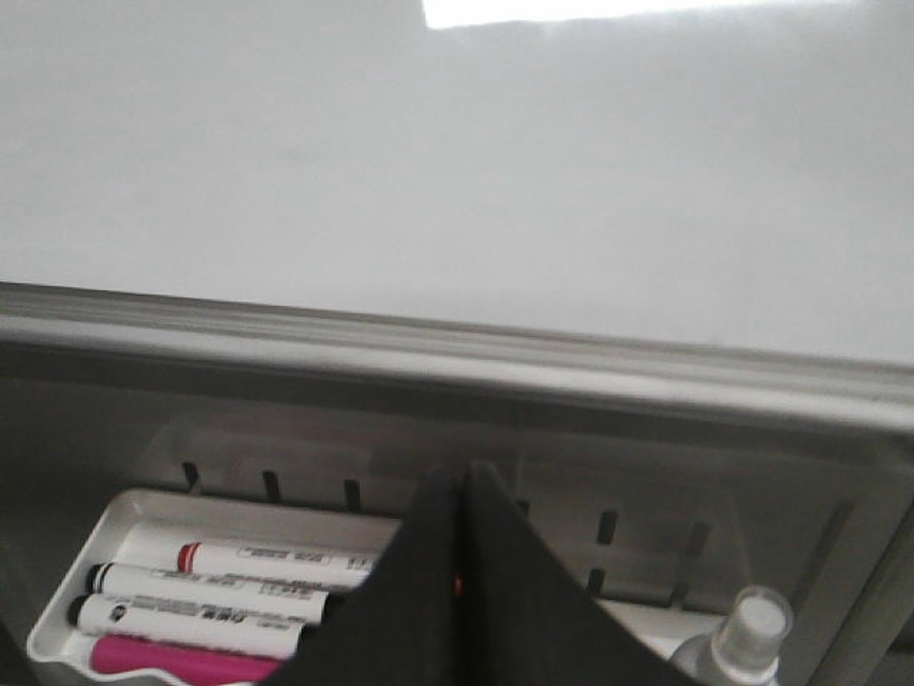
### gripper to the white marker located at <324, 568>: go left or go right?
Left

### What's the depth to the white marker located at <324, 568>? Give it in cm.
32.4cm

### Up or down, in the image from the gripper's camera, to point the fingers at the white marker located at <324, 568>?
Down

